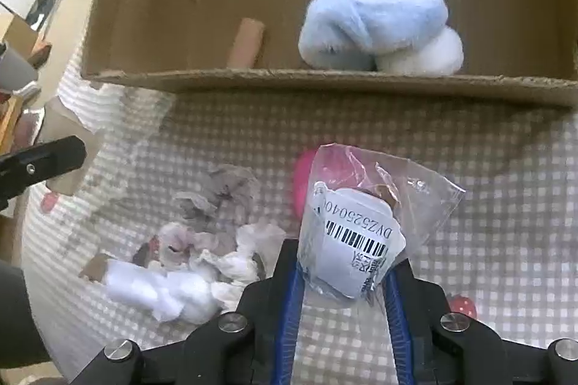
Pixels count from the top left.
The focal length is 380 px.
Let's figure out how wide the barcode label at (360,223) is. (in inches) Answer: approximately 1.1 inches
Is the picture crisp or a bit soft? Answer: A bit soft and grainy
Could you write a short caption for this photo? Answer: Gripper with a clear labelled bag over a checked cloth
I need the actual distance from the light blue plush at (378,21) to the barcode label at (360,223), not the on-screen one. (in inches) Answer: approximately 4.0 inches
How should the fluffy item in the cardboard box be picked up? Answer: Gently, with a light squeeze
